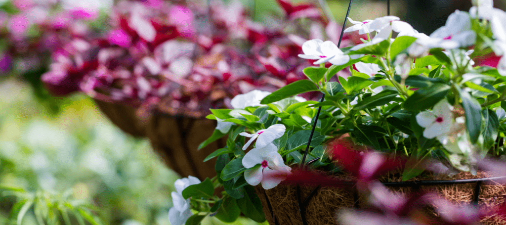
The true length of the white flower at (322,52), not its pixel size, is 4.0 cm.
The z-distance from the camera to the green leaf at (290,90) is 35.9 cm.
